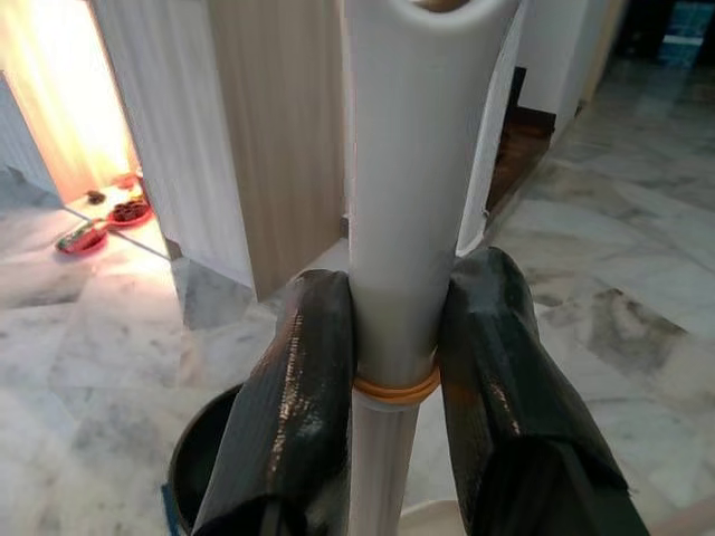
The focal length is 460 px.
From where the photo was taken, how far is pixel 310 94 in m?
1.163

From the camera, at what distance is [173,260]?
1434 mm

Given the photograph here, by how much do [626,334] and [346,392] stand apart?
1350mm

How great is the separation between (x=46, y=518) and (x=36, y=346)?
473 mm

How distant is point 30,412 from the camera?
3.268 feet

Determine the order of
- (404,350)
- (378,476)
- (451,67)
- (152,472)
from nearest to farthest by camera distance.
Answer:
(451,67)
(404,350)
(378,476)
(152,472)

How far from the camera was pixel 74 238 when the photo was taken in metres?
1.470

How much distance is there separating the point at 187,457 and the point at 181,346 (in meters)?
0.529

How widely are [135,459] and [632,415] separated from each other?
1.062 metres

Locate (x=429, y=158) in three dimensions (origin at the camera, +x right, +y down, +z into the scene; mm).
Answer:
(10, -17, 69)

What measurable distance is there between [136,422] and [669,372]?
1248 mm

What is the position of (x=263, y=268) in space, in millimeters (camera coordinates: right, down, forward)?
(-271, 3, 1245)

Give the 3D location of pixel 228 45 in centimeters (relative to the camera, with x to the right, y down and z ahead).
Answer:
(-26.8, -44.6, 90.7)

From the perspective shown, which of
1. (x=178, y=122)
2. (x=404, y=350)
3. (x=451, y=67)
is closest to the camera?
(x=451, y=67)

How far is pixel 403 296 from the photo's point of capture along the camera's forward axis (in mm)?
84

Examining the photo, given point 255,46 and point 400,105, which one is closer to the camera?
point 400,105

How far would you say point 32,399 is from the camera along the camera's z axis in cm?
102.1

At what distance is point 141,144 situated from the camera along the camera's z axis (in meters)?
1.198

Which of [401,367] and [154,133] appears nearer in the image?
[401,367]

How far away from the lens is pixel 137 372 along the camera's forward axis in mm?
1081

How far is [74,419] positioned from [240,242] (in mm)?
538

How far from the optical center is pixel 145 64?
102.4 centimetres

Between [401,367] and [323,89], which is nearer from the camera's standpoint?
[401,367]
